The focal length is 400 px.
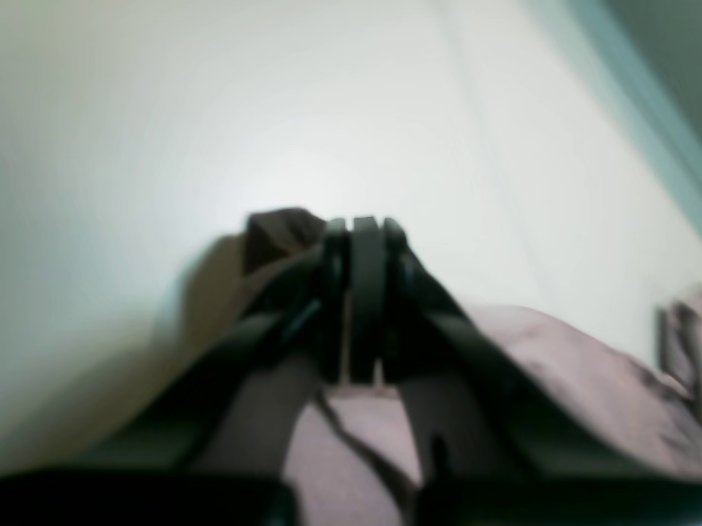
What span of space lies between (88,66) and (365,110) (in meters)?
0.159

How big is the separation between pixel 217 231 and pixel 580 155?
0.342 metres

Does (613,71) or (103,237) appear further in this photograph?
(613,71)

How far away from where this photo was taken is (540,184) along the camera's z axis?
343 millimetres

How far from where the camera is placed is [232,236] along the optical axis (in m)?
0.219

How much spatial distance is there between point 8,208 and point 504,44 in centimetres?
37.4

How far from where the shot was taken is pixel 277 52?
0.250 meters

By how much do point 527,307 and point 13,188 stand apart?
0.330 metres

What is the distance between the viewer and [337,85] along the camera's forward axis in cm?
26.6

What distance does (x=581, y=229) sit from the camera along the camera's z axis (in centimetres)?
36.1

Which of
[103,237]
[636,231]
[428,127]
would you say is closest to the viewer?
[103,237]

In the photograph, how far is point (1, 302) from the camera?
171mm

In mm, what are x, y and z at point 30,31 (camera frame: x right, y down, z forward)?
(-155, -113, 193)

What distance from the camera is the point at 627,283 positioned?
0.387 meters

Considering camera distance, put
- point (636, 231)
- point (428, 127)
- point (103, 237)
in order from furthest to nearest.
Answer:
point (636, 231)
point (428, 127)
point (103, 237)

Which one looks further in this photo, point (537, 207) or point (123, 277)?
point (537, 207)

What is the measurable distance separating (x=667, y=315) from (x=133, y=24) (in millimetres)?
531

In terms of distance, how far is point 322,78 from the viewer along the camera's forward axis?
0.262 meters

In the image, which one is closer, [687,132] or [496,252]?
[496,252]

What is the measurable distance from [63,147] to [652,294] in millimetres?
508

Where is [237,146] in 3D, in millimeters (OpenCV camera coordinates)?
(-65, -67, 228)

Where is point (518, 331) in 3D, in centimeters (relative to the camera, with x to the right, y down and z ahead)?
(12.9, 5.3, 30.3)

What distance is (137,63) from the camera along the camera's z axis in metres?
0.212
